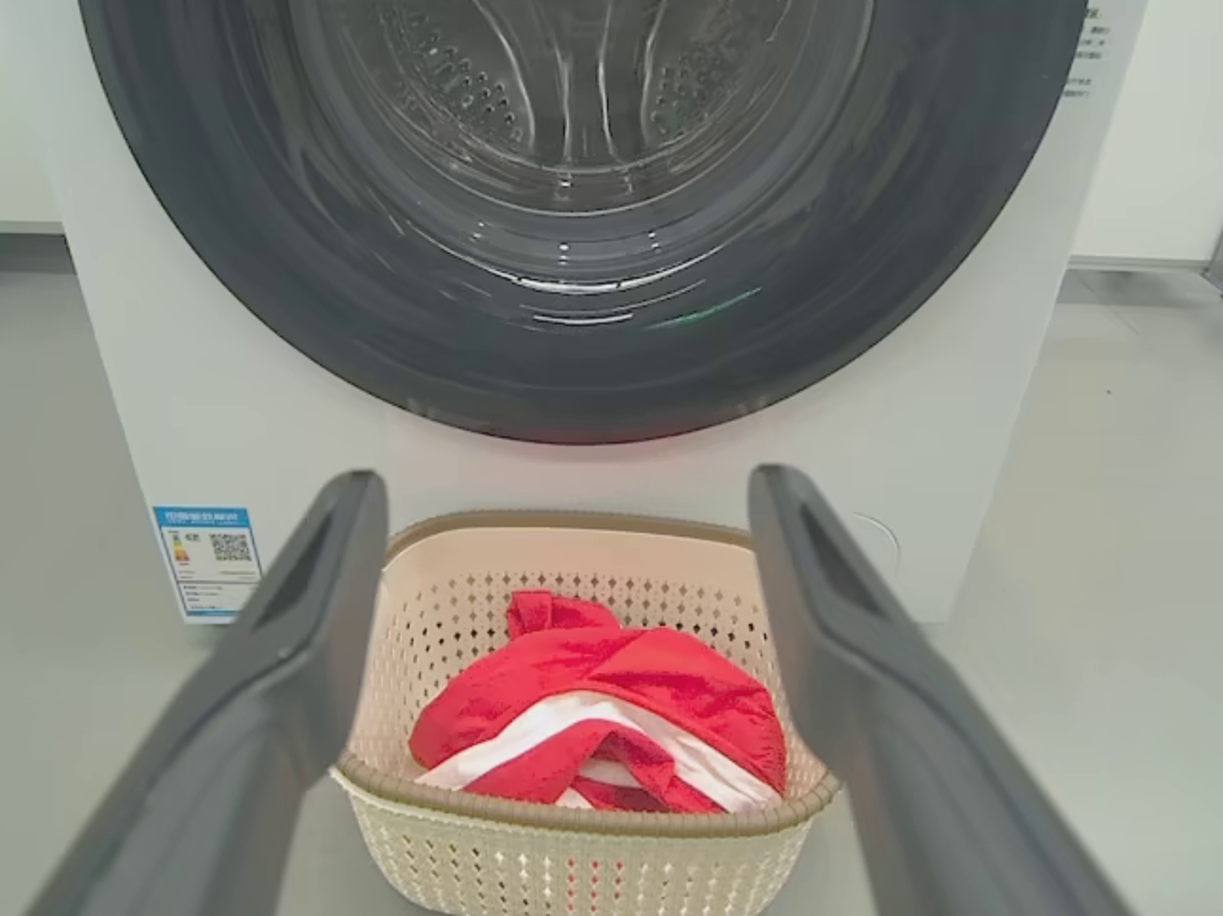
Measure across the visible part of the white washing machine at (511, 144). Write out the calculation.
Physical size ≈ 54.5 cm
Edge pixels: (44, 144), (1098, 144)
Apparent size = 1098 - 44 = 1054 px
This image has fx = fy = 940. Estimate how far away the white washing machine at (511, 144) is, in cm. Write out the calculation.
Depth = focal length * physical size / apparent size = 940 * 54.5 / 1054 = 48.6 cm
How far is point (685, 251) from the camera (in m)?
0.515
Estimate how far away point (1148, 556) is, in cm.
75.8
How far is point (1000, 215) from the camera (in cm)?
49.6
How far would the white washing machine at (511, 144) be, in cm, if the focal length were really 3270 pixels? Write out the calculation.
Depth = focal length * physical size / apparent size = 3270 * 54.5 / 1054 = 169.1 cm
